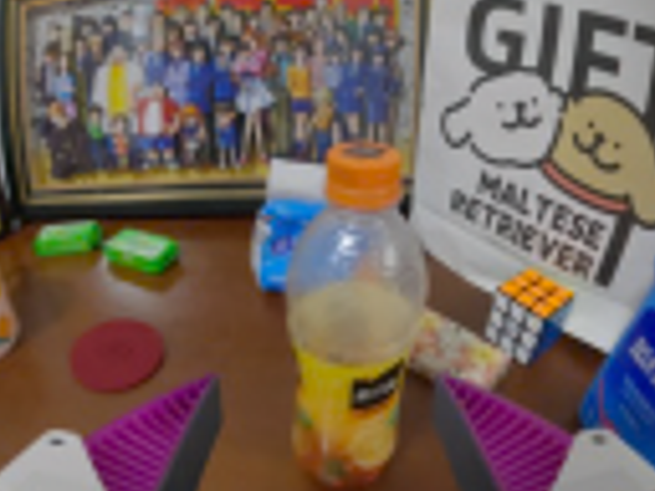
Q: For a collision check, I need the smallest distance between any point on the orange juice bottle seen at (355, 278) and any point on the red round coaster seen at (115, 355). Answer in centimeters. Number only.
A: 14.8
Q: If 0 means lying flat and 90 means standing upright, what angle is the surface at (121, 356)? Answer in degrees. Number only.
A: 1
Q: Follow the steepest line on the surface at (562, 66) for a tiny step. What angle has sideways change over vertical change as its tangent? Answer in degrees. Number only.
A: 4
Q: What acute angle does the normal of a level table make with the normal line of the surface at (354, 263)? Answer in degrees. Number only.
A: 57
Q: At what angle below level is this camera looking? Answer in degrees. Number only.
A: 31
